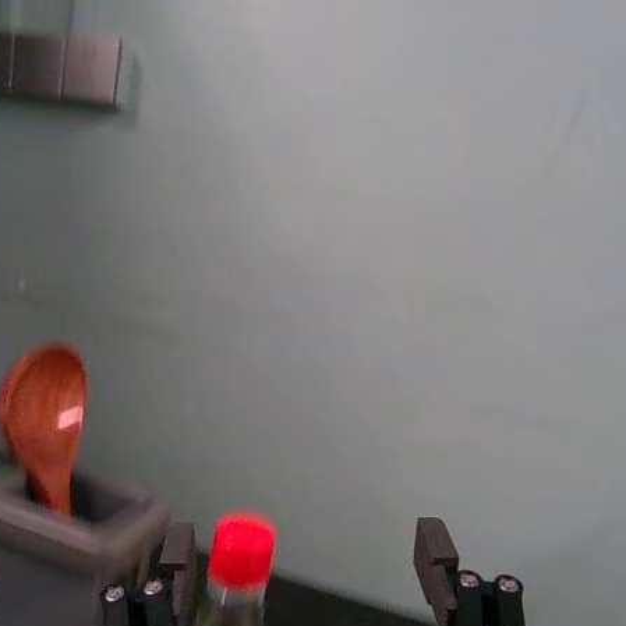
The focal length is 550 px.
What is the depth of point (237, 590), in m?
0.25
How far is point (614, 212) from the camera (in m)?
0.69
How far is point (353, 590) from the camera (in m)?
0.84
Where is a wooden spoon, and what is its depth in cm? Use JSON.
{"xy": [41, 405], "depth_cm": 30.1}
